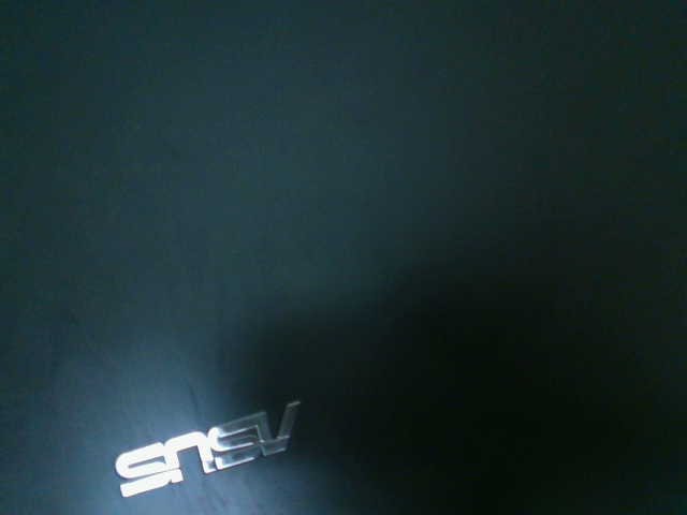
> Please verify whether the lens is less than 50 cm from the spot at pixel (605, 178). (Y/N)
Y.
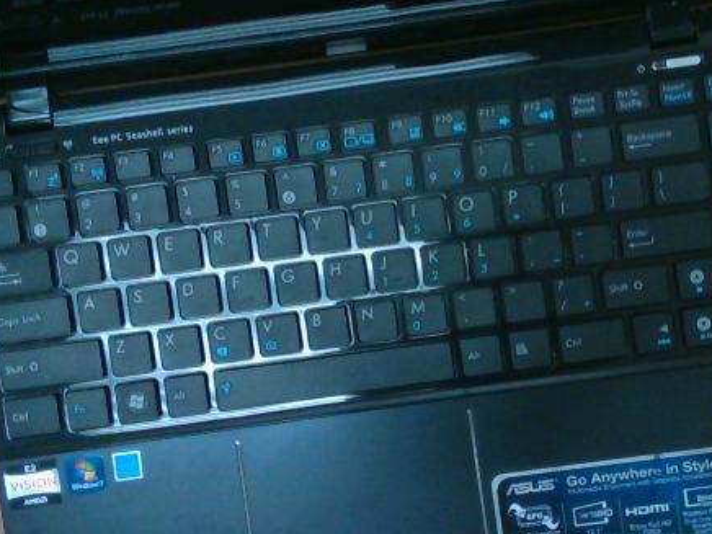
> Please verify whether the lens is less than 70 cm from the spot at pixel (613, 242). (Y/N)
Y.
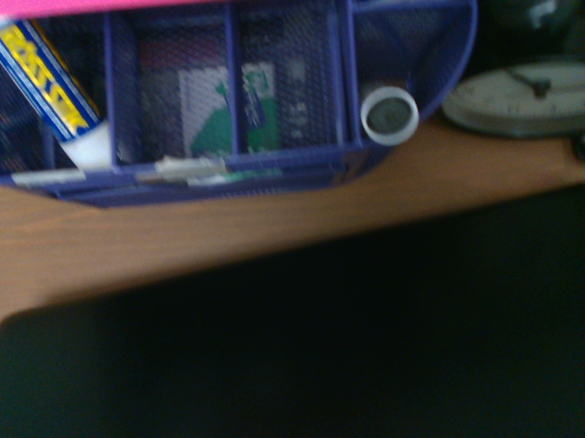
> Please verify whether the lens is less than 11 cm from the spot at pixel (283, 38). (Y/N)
N.
